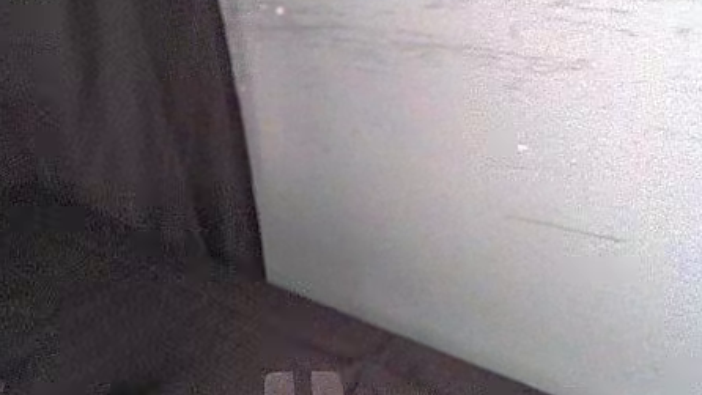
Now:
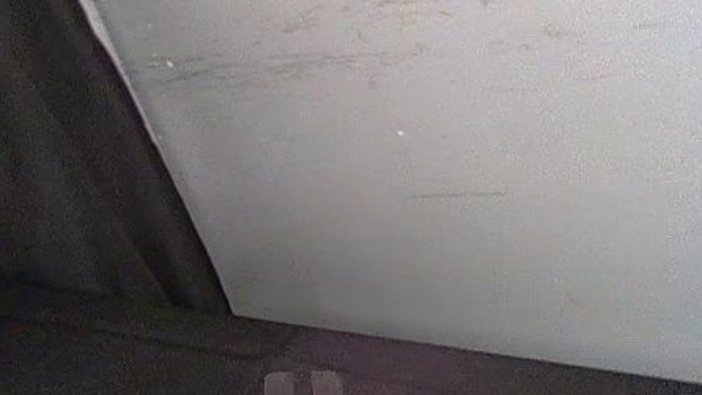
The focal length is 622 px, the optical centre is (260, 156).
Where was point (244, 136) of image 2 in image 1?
[340, 106]
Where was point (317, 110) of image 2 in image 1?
[433, 100]
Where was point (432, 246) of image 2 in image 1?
[514, 273]
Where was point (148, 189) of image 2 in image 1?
[218, 136]
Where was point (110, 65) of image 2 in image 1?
out of view
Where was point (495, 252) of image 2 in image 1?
[584, 297]
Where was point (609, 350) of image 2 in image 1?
out of view
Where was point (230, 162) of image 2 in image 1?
[314, 130]
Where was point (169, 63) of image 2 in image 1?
[279, 9]
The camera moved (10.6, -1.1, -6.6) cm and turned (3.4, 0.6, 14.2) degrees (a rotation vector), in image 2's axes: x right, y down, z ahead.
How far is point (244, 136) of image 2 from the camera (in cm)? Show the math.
In image 1: (340, 106)
Lens distortion: small
Without the rotation = (340, 106) rotated by (-3.4, -0.6, -14.2) degrees = (323, 125)
Parallax in x = 323 − 244 = 79 px
Pixels from centre = 323 − 260 = 63 px
Depth = (focal length × move right − pixels from centre × move ahead) ÷ parallax = (622 × 10.6 − 63 × (-6.6)) ÷ 79 = (6593.2 − (-415.8)) ÷ 79 = 7009 ÷ 79 = 88.7 cm
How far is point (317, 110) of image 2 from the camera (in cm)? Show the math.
In image 1: (433, 100)
Lens distortion: small
Without the rotation = (433, 100) rotated by (-3.4, -0.6, -14.2) degrees = (411, 97)
Parallax in x = 411 − 317 = 94 px
Pixels from centre = 411 − 260 = 151 px
Depth = (focal length × move right − pixels from centre × move ahead) ÷ parallax = (622 × 10.6 − 151 × (-6.6)) ÷ 94 = (6593.2 − (-996.6)) ÷ 94 = 7589.8 ÷ 94 = 80.7 cm
